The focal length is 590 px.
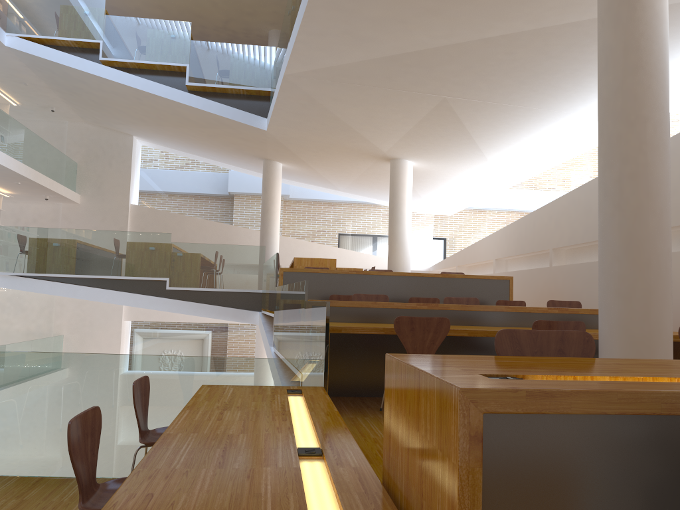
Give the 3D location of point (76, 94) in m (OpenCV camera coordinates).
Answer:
(-5.33, -3.24, 11.89)

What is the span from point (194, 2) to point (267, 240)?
523cm

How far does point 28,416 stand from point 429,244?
41.3ft

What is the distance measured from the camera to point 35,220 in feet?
46.3

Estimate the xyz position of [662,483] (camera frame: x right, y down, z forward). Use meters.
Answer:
(0.66, 0.47, 1.20)

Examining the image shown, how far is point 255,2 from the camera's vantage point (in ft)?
39.7

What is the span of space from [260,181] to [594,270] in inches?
373

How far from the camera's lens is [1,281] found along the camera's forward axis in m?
9.71

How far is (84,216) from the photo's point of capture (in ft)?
46.3

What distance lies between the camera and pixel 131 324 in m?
14.4

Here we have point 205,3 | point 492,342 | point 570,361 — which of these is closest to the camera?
point 570,361

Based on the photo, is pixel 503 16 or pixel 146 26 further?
pixel 146 26

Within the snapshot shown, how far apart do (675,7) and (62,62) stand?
9.24 metres

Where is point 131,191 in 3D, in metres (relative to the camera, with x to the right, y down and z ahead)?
(-5.11, -1.56, 14.47)

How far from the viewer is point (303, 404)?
3201 millimetres

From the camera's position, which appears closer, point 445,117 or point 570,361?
point 570,361

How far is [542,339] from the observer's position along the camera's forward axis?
2.21m

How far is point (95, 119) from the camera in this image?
44.9 ft

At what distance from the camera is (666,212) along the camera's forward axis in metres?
3.68

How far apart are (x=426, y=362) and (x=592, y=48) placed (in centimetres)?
521

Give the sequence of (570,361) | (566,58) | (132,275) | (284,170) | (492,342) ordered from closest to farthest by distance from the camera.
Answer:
1. (570,361)
2. (492,342)
3. (566,58)
4. (132,275)
5. (284,170)

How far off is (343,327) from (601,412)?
3.00 meters

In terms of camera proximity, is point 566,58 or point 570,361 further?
point 566,58
